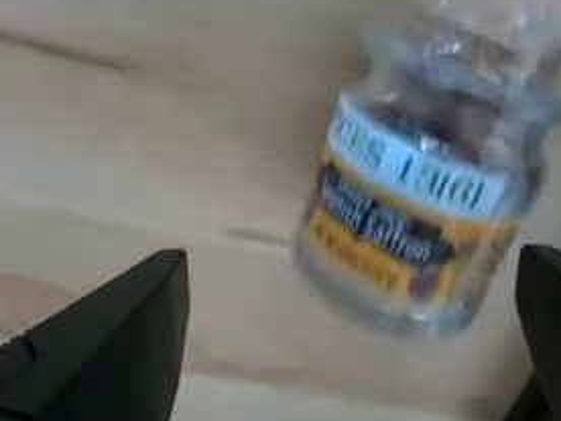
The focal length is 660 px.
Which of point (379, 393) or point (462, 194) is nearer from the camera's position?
point (462, 194)

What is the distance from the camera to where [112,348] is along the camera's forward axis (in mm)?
76

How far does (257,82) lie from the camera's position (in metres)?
0.14

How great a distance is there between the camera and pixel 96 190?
0.16m

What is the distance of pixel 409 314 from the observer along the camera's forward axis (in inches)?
5.05

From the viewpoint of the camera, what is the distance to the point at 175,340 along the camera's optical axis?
9.8 cm

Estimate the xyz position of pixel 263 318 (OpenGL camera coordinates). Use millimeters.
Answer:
(-4, -29, -180)

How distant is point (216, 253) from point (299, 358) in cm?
4.3

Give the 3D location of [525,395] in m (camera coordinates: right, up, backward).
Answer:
(0.072, -0.054, -0.196)

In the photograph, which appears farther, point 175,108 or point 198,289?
point 198,289

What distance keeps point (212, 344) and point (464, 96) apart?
0.334 feet

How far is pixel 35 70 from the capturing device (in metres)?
0.14

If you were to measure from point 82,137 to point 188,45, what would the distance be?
33mm

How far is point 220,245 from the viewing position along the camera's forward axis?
0.545 feet

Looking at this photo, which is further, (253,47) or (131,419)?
(253,47)

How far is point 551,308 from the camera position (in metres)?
0.10

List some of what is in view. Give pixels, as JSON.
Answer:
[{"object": "small clear jar", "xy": [427, 196]}]

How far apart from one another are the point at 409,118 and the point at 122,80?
63mm
